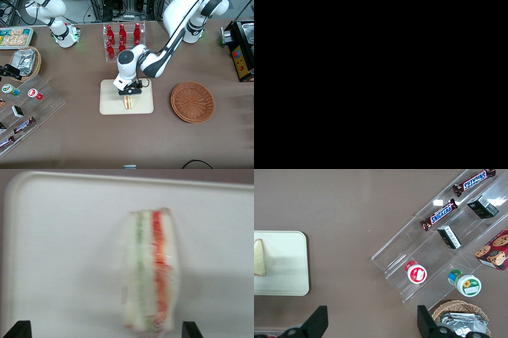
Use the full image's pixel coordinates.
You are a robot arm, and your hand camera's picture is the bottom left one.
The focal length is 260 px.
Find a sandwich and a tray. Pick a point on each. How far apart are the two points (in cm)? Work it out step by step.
Sandwich: at (150, 274), depth ≈ 29.2 cm
Tray: at (67, 246), depth ≈ 31.5 cm
Difference in the image plane ≈ 10.4 cm
Depth difference = 31.5 - 29.2 = 2.3 cm
Total distance = √(difference in the image plane² + depth difference²) = √(10.4² + 2.3²) = 10.7 cm
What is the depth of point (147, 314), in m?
0.293
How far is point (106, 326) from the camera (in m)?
0.320
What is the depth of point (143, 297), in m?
0.294
